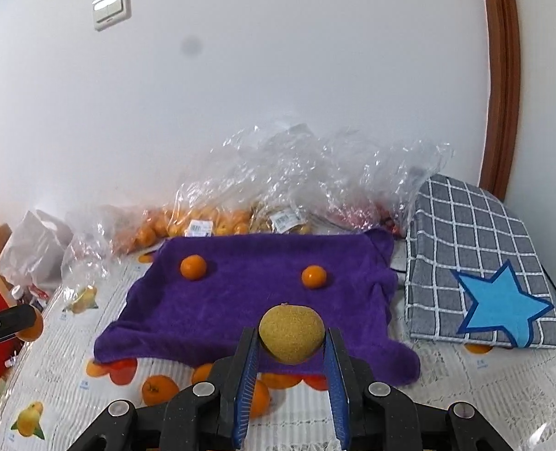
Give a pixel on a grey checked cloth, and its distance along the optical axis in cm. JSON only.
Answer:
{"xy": [469, 246], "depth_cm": 36.5}

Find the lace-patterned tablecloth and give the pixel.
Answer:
(492,410)

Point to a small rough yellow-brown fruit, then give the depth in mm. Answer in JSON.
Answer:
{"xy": [291, 339], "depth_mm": 106}

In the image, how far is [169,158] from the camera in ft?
1.86

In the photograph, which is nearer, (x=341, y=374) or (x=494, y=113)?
(x=341, y=374)

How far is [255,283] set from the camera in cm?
40.0

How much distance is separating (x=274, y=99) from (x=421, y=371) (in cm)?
50.6

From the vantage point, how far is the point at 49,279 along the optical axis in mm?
527

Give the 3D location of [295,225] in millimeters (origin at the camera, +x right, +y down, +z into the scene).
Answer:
(30, 1, 479)

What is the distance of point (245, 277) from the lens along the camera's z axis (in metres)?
0.41

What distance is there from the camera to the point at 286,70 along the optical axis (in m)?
0.48

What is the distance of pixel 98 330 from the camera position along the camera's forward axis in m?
0.35

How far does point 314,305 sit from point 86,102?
641 mm

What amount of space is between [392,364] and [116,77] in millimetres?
691

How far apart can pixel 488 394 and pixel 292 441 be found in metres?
0.22

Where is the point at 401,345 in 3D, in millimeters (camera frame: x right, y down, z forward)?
(124, 118, 246)

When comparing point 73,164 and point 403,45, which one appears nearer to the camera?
point 403,45

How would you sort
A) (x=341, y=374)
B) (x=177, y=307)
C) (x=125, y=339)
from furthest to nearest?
1. (x=177, y=307)
2. (x=125, y=339)
3. (x=341, y=374)

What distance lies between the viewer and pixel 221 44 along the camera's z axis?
454 mm

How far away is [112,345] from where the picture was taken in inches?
11.61
